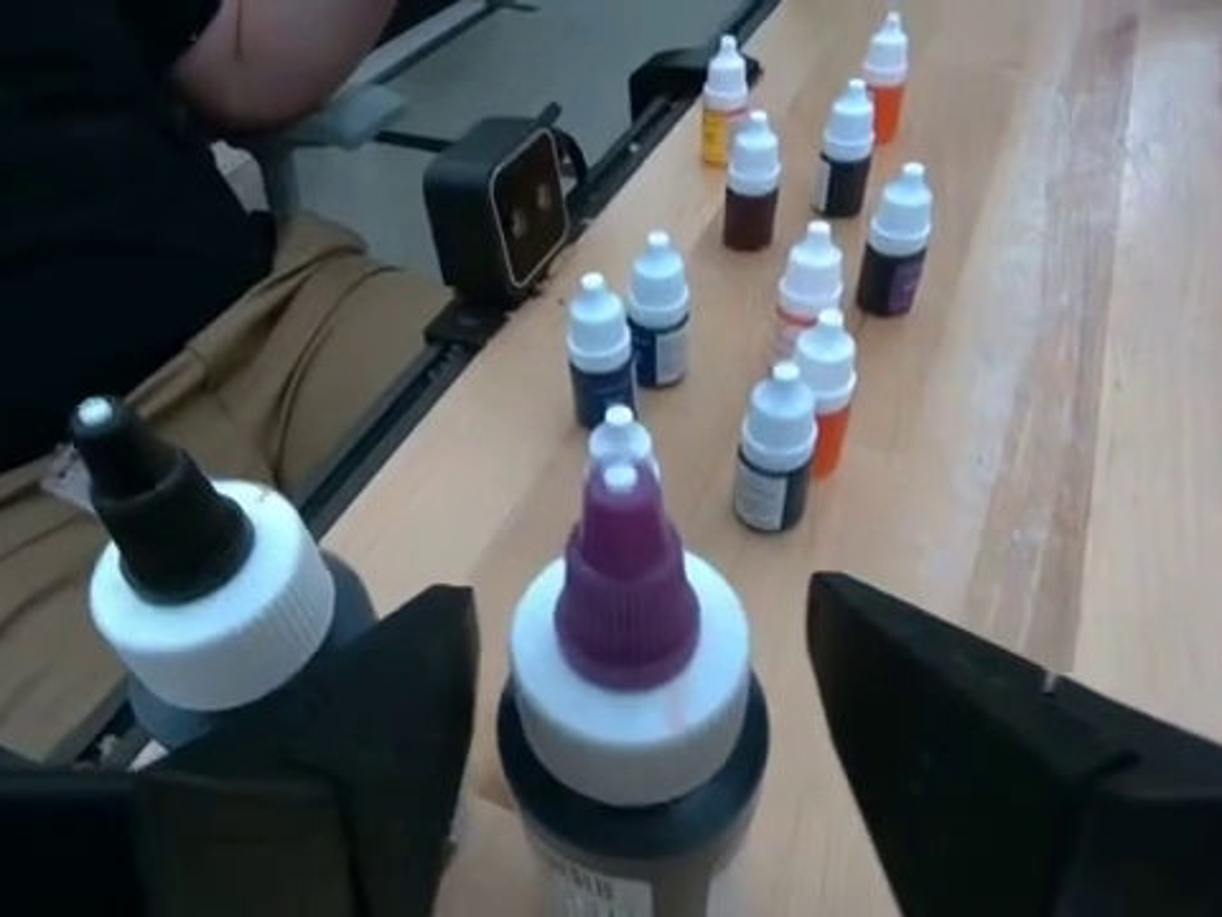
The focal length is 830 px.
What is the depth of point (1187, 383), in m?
0.241
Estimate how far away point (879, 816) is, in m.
0.088
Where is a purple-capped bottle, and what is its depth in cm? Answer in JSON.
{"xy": [632, 734], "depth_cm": 8.4}
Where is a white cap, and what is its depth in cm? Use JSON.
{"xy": [826, 345], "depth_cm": 20.2}
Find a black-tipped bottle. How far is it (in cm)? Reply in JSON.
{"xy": [220, 597], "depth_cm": 9.8}
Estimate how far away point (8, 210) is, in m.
0.509
